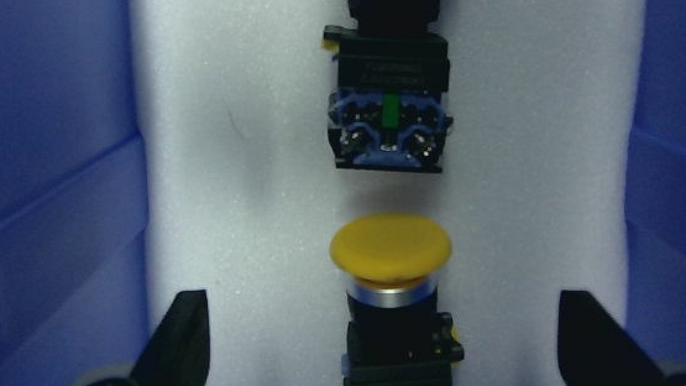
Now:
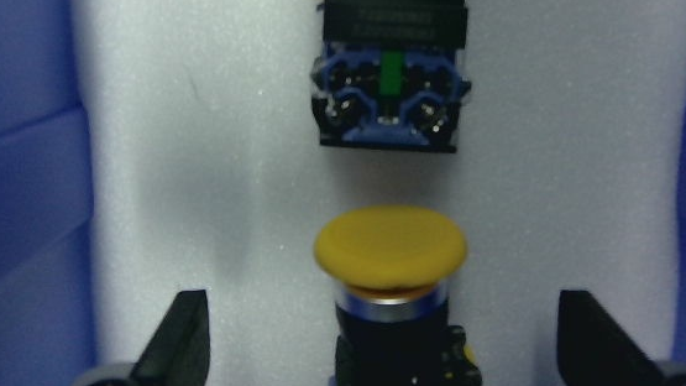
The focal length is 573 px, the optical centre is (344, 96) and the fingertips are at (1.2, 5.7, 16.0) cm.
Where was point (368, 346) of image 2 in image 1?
[373, 327]
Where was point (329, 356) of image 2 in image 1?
[342, 339]
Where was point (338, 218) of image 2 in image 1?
[348, 224]
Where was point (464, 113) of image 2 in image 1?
[448, 140]
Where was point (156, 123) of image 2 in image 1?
[200, 147]
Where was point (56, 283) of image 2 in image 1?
[122, 282]
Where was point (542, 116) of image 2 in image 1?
[513, 139]
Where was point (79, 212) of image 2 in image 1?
[137, 223]
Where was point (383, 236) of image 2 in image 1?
[385, 240]
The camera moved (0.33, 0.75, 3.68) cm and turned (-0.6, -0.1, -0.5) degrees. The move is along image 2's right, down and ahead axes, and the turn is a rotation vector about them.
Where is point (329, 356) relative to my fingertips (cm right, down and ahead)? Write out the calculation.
Match in image 1: (342, 339)
Lens distortion: small
Without the rotation = (342, 339) rotated by (0.6, 0.1, 0.5) degrees = (341, 332)
Shift in y = 332 - 356 = -24 px
Pixels from centre = 332 - 96 = 236 px
Depth = (focal length * move down - pixels from centre * move ahead) / shift = (573 * 0.75 - 236 * 3.68) / (-24) = (429.75 - 868.48) / (-24) = -438.73 / (-24) = 18.3 cm
Right of the camera = (x - centre x) * depth / focal length = (329 - 344) * 18.3 / 573 = -0.5 cm
Down from the camera = (y - centre y) * depth / focal length = (356 - 96) * 18.3 / 573 = 8.3 cm
Offset = (right, down, depth) - fingertips = (-0.5, 8.3, 18.3) - (1.2, 5.7, 16.0) = (-1.7, 2.6, 2.3) cm
Would the fingertips close on that exact spot? no
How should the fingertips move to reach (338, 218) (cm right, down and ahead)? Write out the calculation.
Match in image 1: (348, 224)
Lens distortion: small, but the point shifts too little to triangulate reliably
Estimated depth: about 15.7 cm
Right of the camera = (x - centre x) * depth / focal length = (338 - 344) * 15.7 / 573 = -0.2 cm
Down from the camera = (y - centre y) * depth / focal length = (218 - 96) * 15.7 / 573 = 3.3 cm
Offset = (right, down, depth) - fingertips = (-0.2, 3.3, 15.7) - (1.2, 5.7, 16.0) = (-1.4, -2.4, -0.3) cm
Would the fingertips close on that exact spot? no
